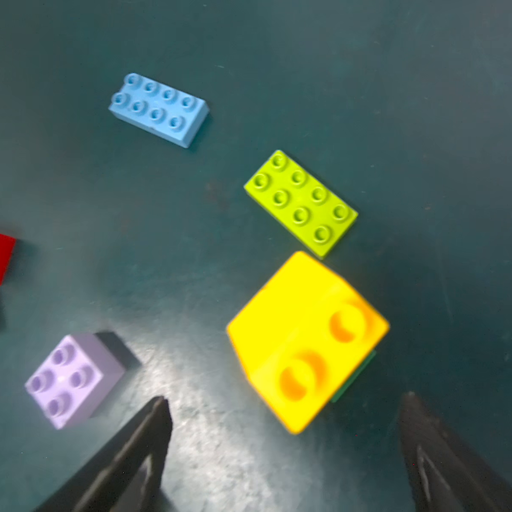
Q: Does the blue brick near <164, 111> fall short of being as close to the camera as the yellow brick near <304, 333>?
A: Yes
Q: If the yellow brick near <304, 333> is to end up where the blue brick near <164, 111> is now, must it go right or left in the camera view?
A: Left
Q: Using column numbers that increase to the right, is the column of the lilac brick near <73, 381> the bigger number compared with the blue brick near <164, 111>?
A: No
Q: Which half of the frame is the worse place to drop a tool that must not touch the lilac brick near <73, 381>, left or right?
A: Left
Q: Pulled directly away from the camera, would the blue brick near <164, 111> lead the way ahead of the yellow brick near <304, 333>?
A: Yes
